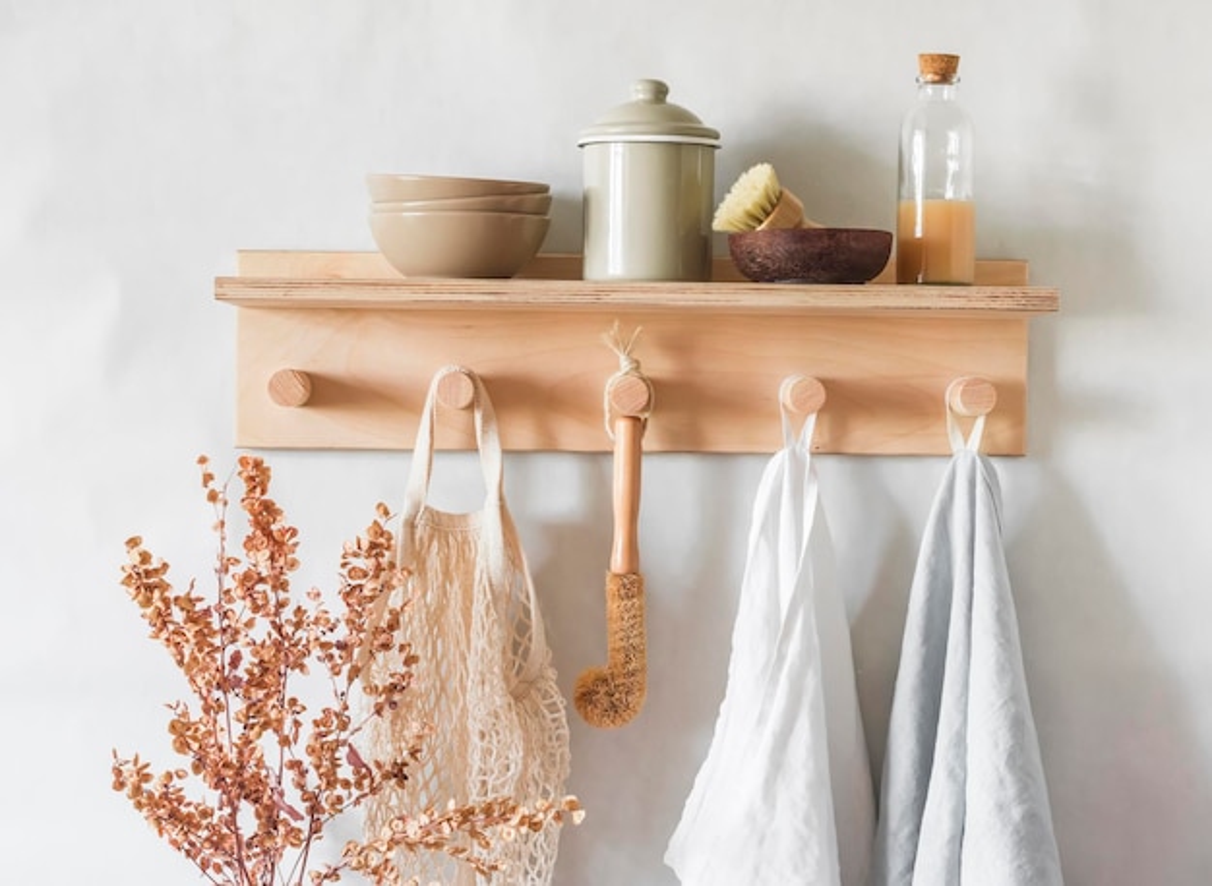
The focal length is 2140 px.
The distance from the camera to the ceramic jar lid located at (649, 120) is 5.1 feet.
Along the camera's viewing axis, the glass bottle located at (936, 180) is 5.3 feet out.
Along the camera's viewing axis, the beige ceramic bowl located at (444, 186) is 5.1 feet out.
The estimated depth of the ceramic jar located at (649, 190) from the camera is 5.2 feet.
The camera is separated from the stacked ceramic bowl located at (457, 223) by 5.1 feet.
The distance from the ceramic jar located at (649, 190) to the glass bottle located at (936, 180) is 0.7 feet.
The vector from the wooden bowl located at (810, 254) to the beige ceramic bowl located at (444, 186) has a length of 0.9 feet.
